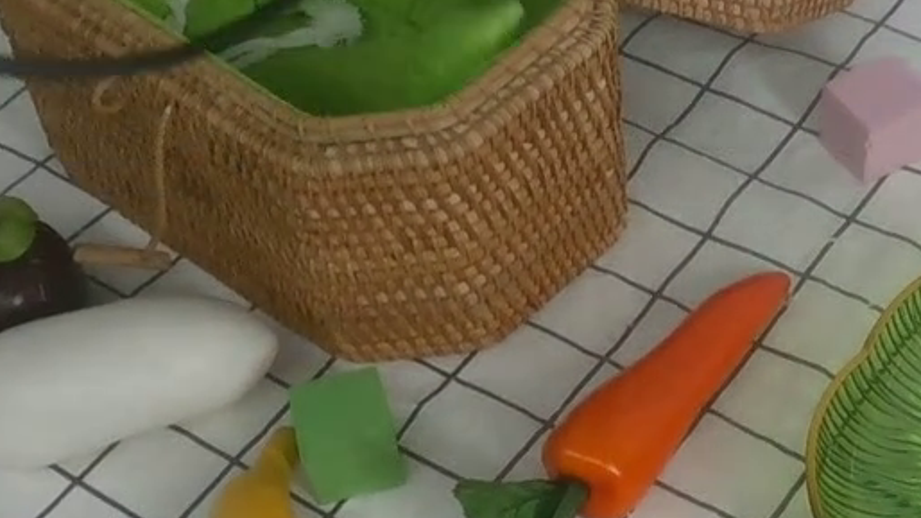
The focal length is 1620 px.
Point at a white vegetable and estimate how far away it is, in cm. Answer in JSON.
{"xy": [97, 375], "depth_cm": 62.0}
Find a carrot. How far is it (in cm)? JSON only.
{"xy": [606, 456], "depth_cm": 58.3}
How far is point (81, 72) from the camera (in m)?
0.617
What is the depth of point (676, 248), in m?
0.688
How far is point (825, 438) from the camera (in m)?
0.576
